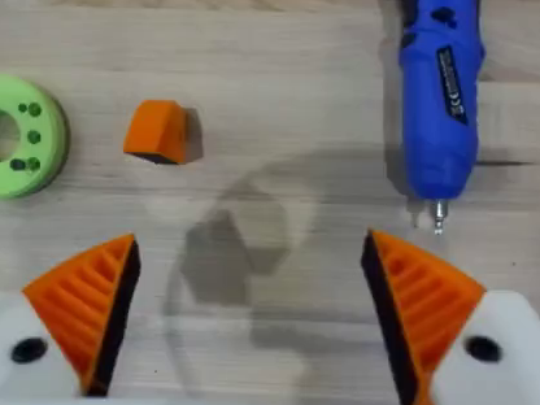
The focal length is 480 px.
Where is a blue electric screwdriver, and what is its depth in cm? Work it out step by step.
Location: (443, 52)
Edge pixels: (404, 114), (477, 114)
Size in the image = 477 - 404 = 73 px
Actual size ≈ 4.5 cm
Distance = focal length × actual size / size in the image = 480 × 4.5 / 73 = 29.6 cm
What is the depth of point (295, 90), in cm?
34.6
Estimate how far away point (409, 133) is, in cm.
31.2
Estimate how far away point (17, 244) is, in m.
0.36
